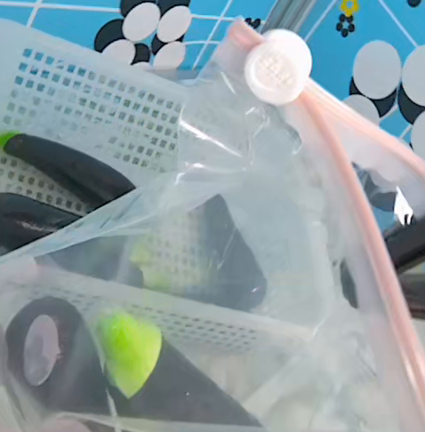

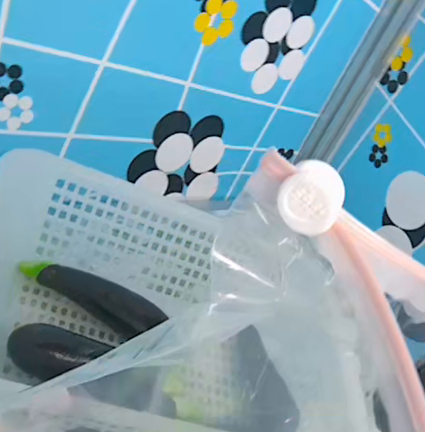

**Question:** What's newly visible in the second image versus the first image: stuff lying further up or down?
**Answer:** up

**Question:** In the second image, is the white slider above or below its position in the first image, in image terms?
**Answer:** below

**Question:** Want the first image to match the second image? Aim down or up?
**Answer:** up

